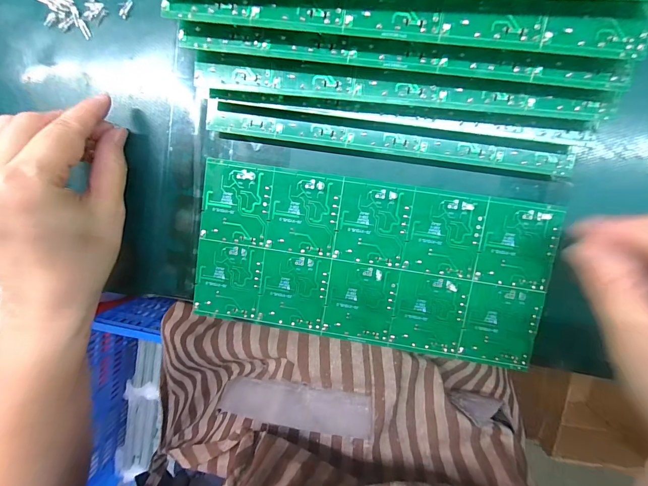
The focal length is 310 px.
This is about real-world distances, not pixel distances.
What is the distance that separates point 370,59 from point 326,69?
0.026m

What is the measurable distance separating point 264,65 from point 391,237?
0.412 ft

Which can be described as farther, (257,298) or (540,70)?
(257,298)

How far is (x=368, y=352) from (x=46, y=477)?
242 mm

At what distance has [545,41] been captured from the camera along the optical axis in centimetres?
14.1

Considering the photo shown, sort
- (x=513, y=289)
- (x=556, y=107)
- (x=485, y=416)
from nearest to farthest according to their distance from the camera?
(x=556, y=107), (x=513, y=289), (x=485, y=416)

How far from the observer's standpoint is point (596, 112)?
0.524 ft

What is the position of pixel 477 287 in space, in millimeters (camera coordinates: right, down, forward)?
(99, 29, 199)

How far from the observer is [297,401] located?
9.70 inches

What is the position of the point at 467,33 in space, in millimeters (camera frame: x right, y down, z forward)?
(67, -98, 144)

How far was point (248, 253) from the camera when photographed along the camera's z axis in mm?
209

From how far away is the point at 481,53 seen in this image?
0.154 metres

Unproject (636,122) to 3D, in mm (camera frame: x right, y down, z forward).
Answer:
(188, -73, 186)

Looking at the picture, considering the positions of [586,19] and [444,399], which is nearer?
[586,19]

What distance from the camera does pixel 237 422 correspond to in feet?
0.847

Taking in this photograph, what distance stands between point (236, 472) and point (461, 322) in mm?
163

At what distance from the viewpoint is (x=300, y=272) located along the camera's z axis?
0.683ft

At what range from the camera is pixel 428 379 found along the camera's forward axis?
0.847 feet

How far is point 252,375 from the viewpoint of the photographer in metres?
0.277

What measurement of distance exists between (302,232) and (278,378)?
13.0 centimetres

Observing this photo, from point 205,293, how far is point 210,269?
18 millimetres

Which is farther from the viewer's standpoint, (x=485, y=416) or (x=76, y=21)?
(x=485, y=416)

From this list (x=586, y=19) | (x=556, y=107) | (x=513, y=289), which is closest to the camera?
(x=586, y=19)
